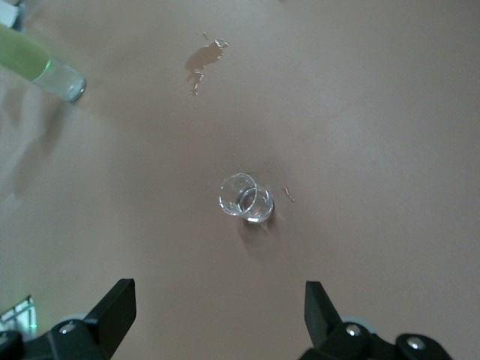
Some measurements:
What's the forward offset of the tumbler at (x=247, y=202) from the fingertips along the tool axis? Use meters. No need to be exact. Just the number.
0.22
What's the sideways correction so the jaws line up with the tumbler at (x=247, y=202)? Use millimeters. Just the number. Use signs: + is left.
-20
